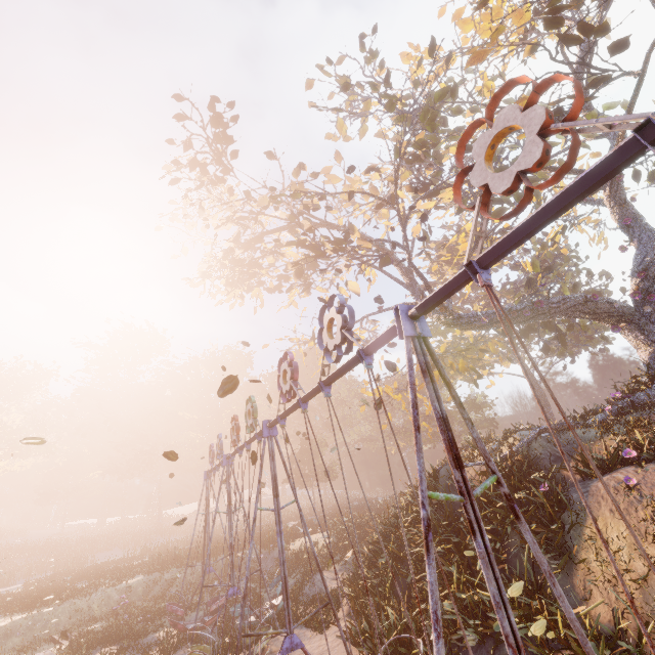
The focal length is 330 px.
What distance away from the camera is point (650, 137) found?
202cm

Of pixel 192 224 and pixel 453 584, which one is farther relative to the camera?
pixel 192 224

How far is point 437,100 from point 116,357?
7489 cm

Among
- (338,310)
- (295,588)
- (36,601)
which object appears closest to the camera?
(338,310)

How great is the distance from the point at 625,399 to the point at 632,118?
15.2 meters

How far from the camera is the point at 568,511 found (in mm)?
9195

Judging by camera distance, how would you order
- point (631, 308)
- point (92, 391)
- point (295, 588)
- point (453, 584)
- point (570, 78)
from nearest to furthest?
point (570, 78) < point (453, 584) < point (631, 308) < point (295, 588) < point (92, 391)

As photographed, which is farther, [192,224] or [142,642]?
[192,224]

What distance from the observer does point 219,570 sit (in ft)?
72.6

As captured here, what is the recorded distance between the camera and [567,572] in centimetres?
824

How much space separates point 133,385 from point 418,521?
8355 cm

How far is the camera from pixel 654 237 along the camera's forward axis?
556 inches

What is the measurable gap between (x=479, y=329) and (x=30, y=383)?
70574mm

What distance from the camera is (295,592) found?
1430 cm

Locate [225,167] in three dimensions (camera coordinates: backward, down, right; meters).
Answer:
(-18.39, -8.99, -5.72)

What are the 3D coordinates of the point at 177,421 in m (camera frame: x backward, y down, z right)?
(-61.00, 17.44, -27.93)

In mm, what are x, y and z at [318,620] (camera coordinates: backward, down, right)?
(-11453, 10254, -304)

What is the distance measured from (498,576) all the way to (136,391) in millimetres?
88159

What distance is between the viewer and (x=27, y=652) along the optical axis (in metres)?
14.1

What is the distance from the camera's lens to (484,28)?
60.0 feet

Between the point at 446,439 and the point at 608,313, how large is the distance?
51.6 feet

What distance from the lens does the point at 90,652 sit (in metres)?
13.0
